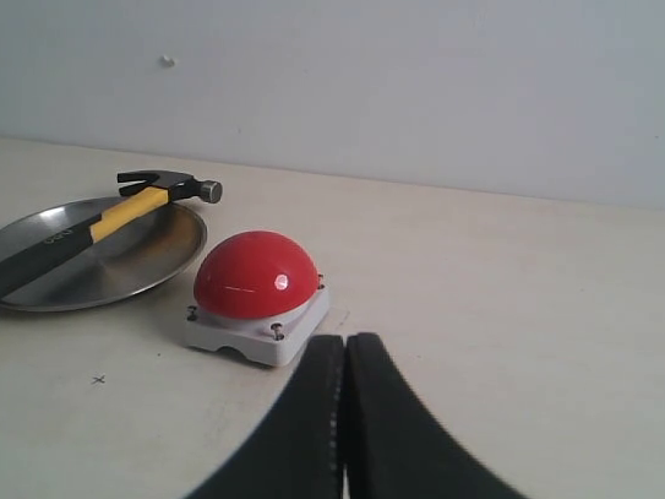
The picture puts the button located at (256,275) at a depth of 0.422 m.
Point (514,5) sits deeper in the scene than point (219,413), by 0.194 m.
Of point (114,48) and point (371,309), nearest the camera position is point (371,309).
